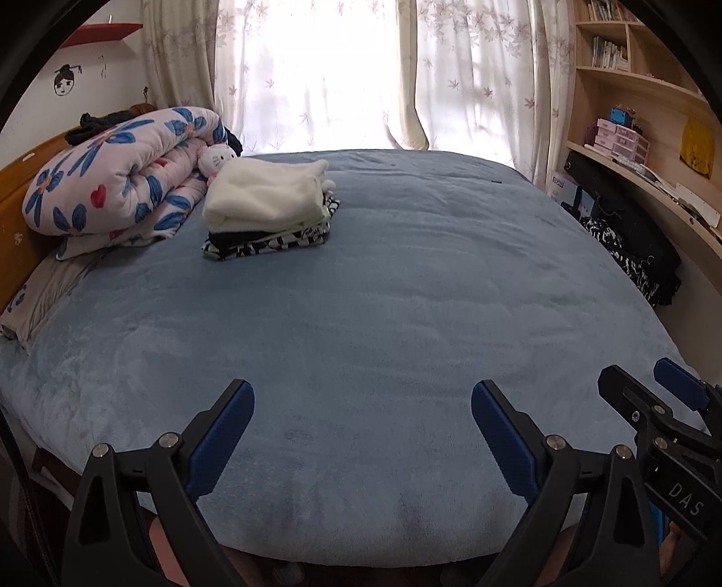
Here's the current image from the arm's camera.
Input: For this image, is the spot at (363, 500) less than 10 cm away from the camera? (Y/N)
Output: N
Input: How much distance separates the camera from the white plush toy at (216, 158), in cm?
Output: 78.2
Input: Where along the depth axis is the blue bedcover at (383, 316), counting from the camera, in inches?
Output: 16.6
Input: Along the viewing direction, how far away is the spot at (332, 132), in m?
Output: 1.196
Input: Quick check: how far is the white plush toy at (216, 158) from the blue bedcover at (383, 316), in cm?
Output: 84.6
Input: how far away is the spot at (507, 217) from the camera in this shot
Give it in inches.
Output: 27.5
